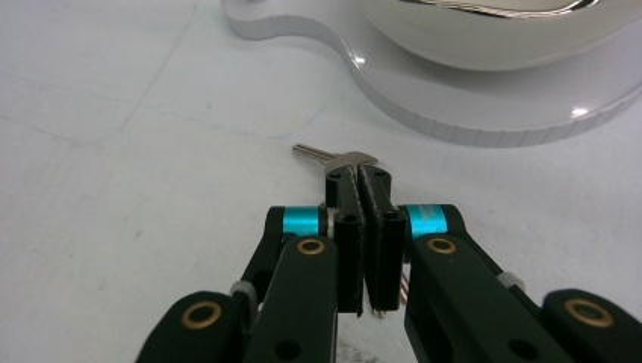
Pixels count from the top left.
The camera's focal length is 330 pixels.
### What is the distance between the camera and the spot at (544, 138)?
Roughly 15.3 cm.

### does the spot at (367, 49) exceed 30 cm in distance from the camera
no

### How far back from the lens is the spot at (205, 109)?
The depth is 21.1 cm.

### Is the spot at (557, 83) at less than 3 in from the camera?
no

